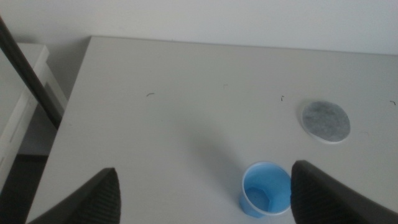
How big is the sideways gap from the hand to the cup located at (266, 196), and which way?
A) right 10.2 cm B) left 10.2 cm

A

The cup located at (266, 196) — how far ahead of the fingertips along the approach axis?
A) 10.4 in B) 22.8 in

A

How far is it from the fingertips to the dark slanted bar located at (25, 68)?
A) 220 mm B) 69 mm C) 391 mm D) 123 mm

C

